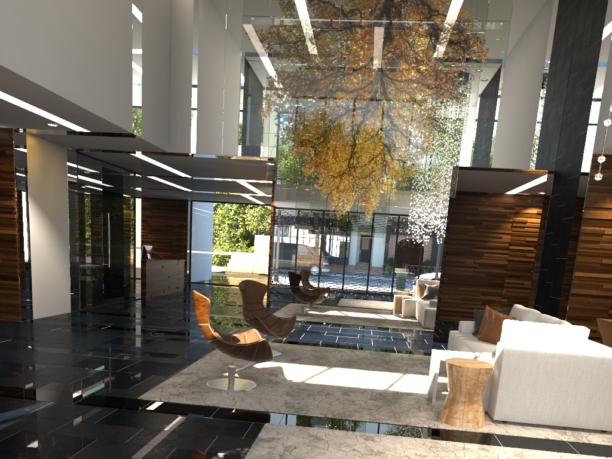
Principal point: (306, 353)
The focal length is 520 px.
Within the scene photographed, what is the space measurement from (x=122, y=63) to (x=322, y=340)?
4.65m

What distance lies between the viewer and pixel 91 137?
7.70 m

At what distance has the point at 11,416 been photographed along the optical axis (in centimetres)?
383

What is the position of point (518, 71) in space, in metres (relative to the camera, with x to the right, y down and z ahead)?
(3.18, -4.22, 7.72)

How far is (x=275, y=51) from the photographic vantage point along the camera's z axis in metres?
7.20

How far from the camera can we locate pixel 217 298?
13377 mm

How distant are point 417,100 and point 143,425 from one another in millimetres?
5859

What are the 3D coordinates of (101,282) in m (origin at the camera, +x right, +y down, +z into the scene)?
(-4.06, -1.41, 10.23)

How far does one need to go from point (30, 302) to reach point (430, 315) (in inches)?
253

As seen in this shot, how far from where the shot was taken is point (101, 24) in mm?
6178

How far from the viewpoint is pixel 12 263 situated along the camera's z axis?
25.4 feet

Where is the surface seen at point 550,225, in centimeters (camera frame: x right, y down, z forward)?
(374, -197, 790)

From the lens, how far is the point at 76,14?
5673 mm

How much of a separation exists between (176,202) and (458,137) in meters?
12.4

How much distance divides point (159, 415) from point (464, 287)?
8.70 metres

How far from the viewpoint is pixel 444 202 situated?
8.18m

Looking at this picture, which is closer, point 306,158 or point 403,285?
point 306,158

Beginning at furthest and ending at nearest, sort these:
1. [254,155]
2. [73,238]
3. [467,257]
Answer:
[467,257] → [73,238] → [254,155]

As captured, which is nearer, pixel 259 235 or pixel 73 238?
pixel 73 238

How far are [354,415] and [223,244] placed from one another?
14.5 m

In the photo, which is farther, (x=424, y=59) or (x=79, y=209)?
(x=79, y=209)

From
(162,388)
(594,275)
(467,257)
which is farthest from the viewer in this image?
(467,257)

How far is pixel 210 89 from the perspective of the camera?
27.1 feet
